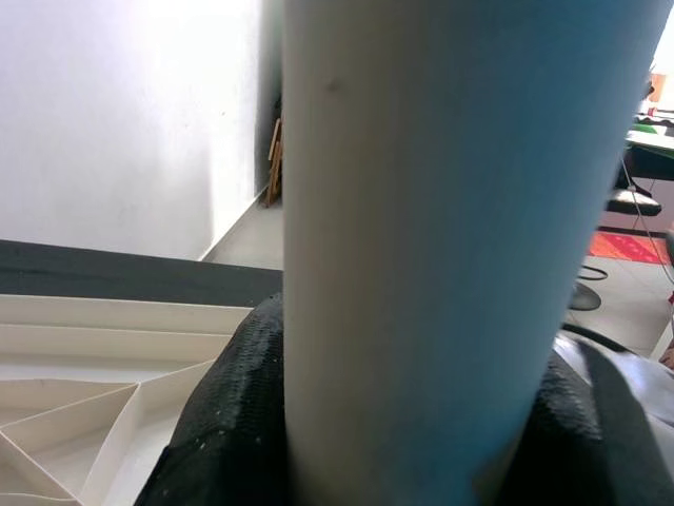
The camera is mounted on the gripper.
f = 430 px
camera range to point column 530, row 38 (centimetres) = 4.3
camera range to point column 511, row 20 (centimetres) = 4.3
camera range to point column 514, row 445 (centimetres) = 6.0
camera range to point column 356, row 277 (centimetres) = 5.5
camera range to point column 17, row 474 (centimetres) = 27.2
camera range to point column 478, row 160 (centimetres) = 4.8
